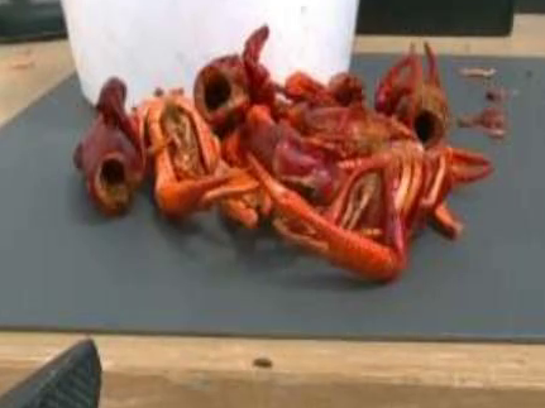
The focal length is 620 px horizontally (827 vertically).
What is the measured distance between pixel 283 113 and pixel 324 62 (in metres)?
0.091

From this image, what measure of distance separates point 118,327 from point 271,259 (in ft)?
0.217

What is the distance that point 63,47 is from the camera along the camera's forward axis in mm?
603

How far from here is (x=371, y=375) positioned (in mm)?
187

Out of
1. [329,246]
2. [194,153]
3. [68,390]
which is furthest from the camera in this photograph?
[194,153]

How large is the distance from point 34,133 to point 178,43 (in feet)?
0.325

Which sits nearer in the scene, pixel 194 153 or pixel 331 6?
pixel 194 153

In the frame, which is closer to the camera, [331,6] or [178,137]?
[178,137]

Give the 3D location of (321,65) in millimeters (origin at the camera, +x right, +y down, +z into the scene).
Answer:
(32, -66, 397)

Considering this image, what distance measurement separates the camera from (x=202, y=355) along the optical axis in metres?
0.196

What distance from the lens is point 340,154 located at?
267 millimetres

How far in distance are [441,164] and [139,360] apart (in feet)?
0.444

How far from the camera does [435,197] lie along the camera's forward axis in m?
0.248

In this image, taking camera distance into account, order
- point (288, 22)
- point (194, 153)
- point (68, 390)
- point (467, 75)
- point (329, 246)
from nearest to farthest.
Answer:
point (68, 390) → point (329, 246) → point (194, 153) → point (288, 22) → point (467, 75)

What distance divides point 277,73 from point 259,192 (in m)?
0.135

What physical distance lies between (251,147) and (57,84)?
0.245 meters

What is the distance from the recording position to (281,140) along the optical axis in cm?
26.9

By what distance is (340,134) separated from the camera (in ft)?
0.951

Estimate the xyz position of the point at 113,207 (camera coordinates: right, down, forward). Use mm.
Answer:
(-71, 2, 280)

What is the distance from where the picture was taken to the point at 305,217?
226mm

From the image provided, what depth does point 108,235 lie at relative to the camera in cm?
26.5

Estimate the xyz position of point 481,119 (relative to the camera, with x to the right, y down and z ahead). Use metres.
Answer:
(0.133, -0.040, 0.390)

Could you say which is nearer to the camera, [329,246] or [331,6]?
[329,246]
